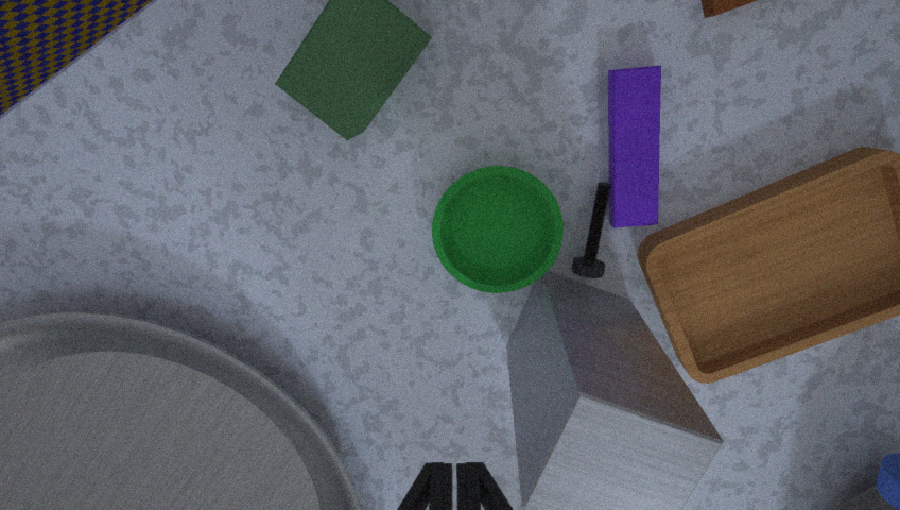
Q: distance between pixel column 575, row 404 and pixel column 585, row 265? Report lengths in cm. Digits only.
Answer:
10
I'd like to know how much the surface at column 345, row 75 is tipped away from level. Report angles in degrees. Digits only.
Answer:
0
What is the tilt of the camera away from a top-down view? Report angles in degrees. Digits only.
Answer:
18
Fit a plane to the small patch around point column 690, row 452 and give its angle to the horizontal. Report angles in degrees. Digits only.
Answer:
0
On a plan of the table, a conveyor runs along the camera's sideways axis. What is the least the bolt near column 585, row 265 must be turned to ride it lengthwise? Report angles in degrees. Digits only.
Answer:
84
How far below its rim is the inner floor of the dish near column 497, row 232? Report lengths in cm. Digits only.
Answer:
1
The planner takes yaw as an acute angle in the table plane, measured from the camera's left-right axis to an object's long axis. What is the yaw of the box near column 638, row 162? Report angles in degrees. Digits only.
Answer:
85
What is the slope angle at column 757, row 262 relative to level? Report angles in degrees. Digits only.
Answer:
0
